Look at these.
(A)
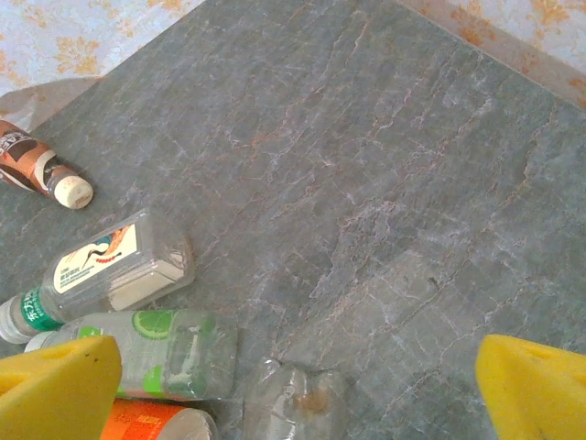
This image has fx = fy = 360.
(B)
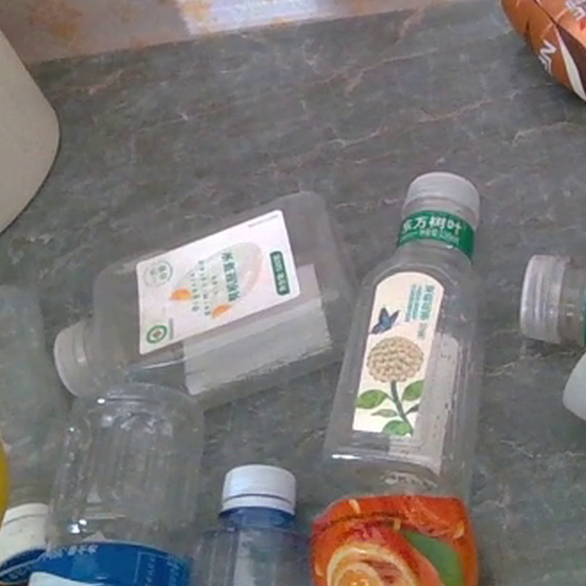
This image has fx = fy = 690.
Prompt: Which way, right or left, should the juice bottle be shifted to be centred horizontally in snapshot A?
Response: right

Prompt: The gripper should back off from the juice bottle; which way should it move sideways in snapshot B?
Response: left

